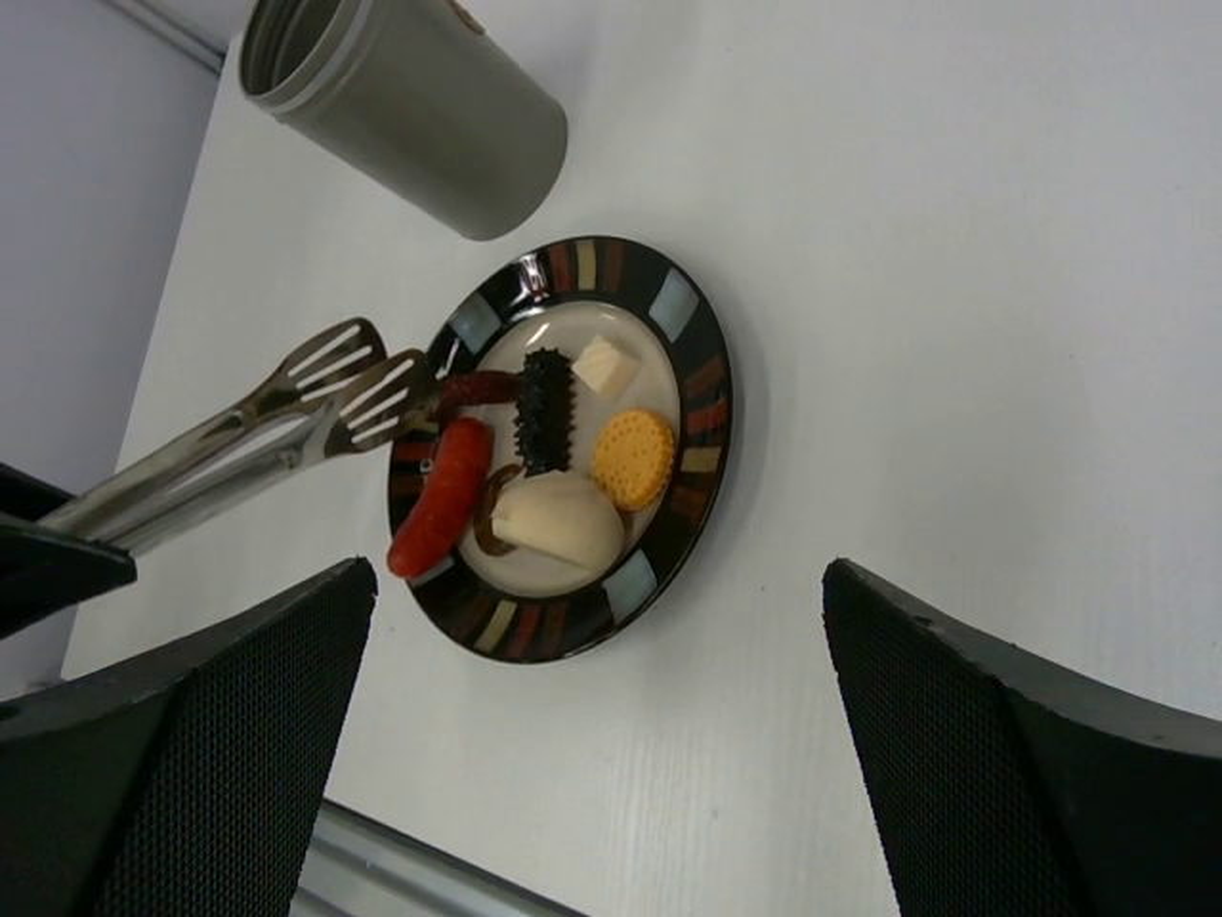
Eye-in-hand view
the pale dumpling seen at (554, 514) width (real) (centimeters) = 3.8
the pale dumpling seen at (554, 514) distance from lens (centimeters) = 32.0
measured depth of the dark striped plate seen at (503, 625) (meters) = 0.374
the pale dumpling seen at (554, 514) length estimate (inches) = 2.2
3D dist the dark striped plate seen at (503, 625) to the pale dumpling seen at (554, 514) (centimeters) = 8.5
